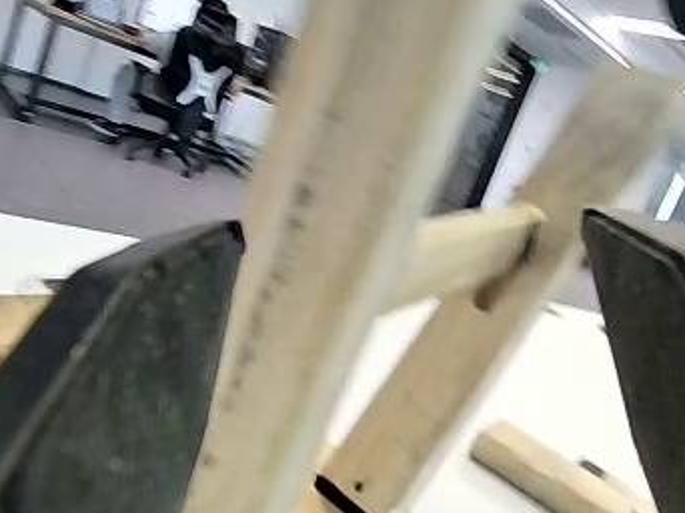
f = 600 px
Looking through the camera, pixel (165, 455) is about 0.077 m away.
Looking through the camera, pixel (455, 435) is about 0.250 m away.
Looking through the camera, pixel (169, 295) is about 0.075 m away.
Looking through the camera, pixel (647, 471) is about 0.077 m away.
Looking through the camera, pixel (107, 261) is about 0.072 m away.
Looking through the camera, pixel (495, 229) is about 0.217 m away.
